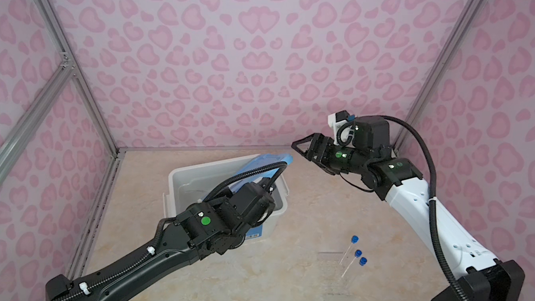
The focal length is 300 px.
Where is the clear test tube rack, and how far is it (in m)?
(343, 291), 0.858 m
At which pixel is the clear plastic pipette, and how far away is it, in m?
(227, 261), 0.923 m
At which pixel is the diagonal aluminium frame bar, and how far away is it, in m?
(25, 126), 0.737 m
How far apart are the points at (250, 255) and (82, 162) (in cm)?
67.7
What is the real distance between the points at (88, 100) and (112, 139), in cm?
20.4
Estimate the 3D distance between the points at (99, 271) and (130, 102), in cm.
80.5
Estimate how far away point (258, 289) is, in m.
0.869
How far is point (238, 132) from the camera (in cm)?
121.8
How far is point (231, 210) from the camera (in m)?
0.524
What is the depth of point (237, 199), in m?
0.523
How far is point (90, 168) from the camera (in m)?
1.112
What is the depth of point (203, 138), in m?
1.238
